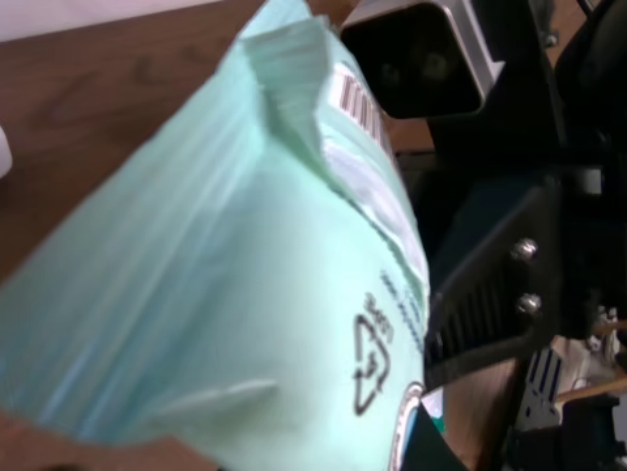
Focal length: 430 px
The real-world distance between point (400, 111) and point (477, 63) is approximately 0.034 m.
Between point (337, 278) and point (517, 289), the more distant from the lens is point (517, 289).
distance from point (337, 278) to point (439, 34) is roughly 0.091 m
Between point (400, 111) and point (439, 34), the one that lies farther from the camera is point (400, 111).
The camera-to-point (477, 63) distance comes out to 0.125 m.
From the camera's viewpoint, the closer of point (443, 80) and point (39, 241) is point (443, 80).
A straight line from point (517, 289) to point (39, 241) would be 0.417 m long.
